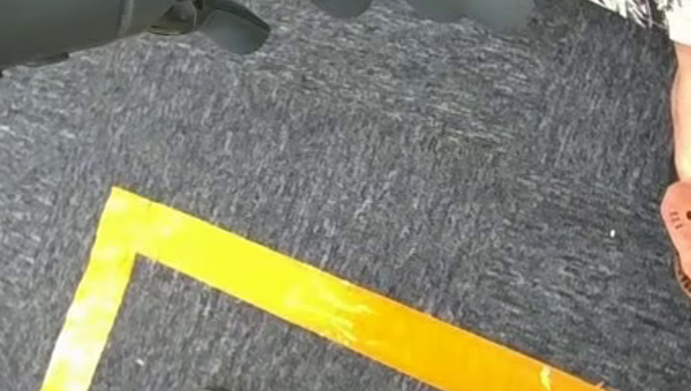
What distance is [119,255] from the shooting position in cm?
68.1

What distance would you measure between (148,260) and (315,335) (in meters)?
0.181

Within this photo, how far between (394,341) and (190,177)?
246 mm

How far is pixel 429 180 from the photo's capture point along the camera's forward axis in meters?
0.604

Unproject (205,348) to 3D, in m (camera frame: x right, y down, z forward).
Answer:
(-0.129, 0.141, 0.646)

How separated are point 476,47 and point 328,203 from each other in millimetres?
187

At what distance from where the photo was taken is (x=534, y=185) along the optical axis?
1.906 ft

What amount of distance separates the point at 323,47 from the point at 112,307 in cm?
32.0

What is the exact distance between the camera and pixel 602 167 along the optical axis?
56.8cm

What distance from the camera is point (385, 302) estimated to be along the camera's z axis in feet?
1.979

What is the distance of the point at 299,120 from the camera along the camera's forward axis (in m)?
0.642

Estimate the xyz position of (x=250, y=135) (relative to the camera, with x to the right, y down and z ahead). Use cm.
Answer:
(-8.8, -5.5, 65.3)

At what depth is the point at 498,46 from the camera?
23.66 inches

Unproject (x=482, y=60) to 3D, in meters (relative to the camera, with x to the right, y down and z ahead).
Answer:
(0.118, -0.116, 0.604)

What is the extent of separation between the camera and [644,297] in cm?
54.9

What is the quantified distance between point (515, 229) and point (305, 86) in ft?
0.746

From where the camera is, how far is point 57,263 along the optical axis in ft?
2.305

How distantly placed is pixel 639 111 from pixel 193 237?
0.408m
